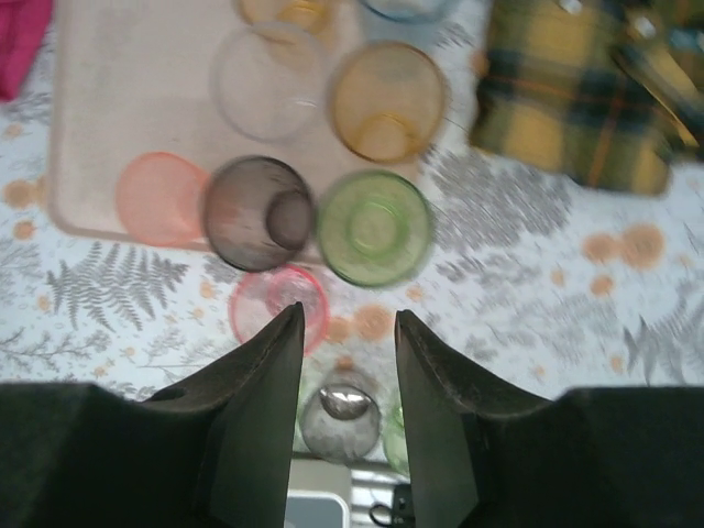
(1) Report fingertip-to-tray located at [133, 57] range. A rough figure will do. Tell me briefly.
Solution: Roughly 44 cm.
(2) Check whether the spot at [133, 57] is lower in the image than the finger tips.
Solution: No.
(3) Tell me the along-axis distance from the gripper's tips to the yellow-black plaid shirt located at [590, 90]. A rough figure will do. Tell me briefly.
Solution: About 29 cm.
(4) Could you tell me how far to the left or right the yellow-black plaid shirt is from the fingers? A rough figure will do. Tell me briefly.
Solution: About 22 cm to the right, I think.
